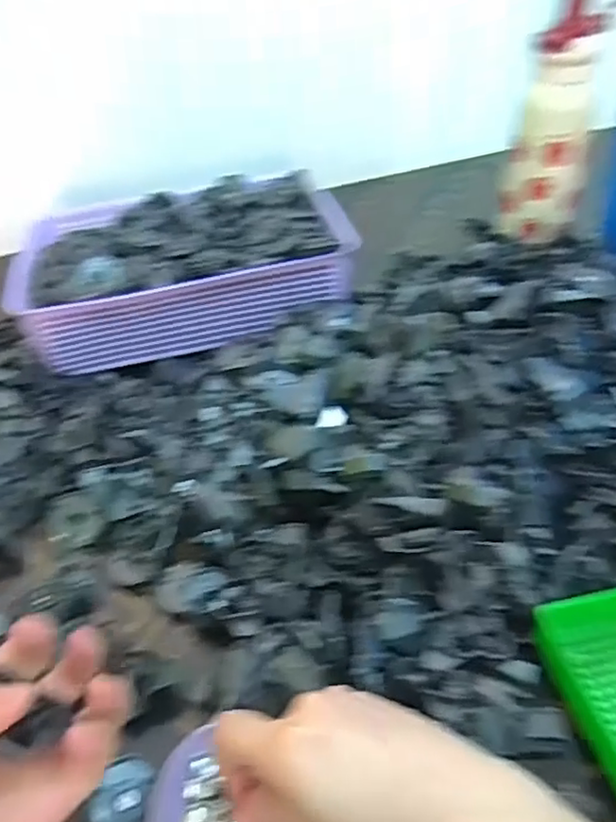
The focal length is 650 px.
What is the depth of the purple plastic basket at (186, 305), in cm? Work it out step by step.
Opposite edges: (3, 307), (359, 236)
Real span ≈ 40.3 cm
Apparent span = √((359 - 3)² + (307 - 236)²) = 363 px
Depth = focal length × real span / apparent span = 650 × 40.3 / 363 = 72.2 cm
